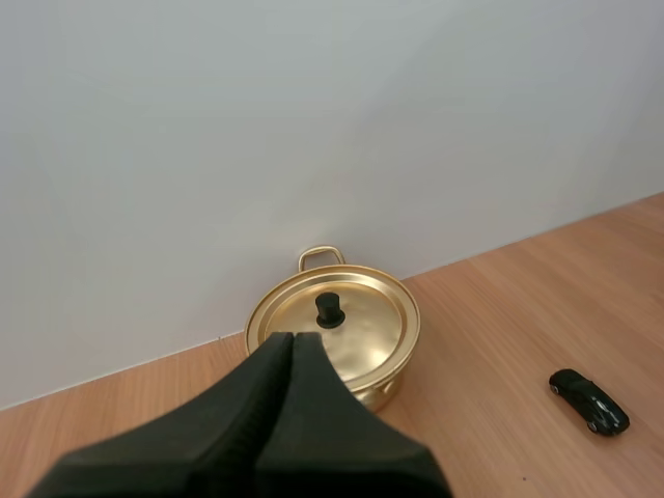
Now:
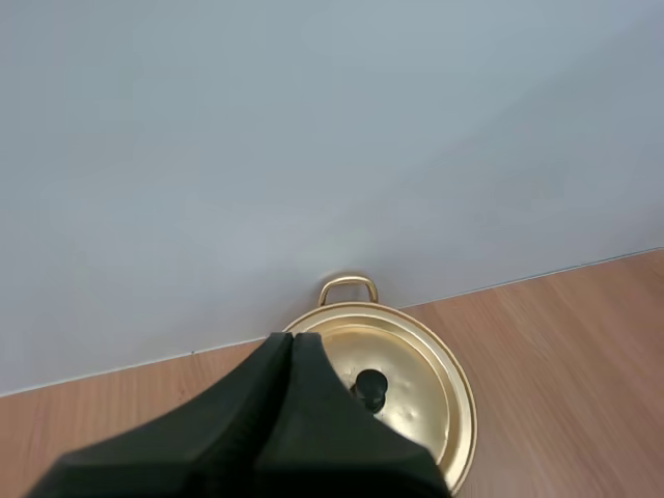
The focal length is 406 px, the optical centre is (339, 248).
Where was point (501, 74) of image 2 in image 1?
[363, 66]
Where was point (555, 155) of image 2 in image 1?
[447, 120]
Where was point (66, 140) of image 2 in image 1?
[106, 151]
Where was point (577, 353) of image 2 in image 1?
[550, 291]
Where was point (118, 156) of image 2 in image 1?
[136, 159]
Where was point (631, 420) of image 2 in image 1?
[606, 332]
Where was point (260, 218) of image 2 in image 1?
[235, 199]
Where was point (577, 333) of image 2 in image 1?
[550, 277]
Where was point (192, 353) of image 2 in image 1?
[217, 339]
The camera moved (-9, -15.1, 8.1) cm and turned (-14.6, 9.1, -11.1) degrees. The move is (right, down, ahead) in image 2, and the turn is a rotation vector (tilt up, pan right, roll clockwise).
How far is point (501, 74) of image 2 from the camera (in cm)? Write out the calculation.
Same point in image 1: (363, 66)
Lens distortion: small
Corrected for the turn = (363, 66) rotated by (14.6, -9.1, 11.1) degrees = (349, -73)
Parallax in x = 349 - 501 = -152 px
Pixels from centre = 349 - 339 = 10 px
Depth = (focal length · move right - pixels from centre · move ahead) / parallax = (406 · (-9) - 10 · 8.1) / (-152) = (-3654 - 81) / (-152) = -3735 / (-152) = 24.6 cm
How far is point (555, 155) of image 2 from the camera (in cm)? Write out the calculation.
Same point in image 1: (447, 120)
Lens distortion: small
Corrected for the turn = (447, 120) rotated by (14.6, -9.1, 11.1) degrees = (423, 21)
Parallax in y = 21 - 155 = -134 px
Pixels from centre = 21 - 248 = -227 px
Depth = (focal length · move down - pixels from centre · move ahead) / parallax = (406 · (-15.1) - (-227) · 8.1) / (-134) = (-6130.6 - (-1838.7)) / (-134) = -4291.9 / (-134) = 32.0 cm
